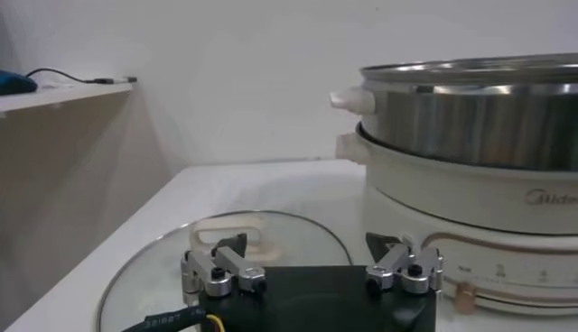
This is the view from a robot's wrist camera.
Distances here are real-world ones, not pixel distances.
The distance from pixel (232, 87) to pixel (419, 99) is 19.9in.
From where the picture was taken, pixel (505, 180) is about 8.9in away.
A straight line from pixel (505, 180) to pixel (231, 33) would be 23.0in long.
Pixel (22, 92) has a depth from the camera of 18.8in.
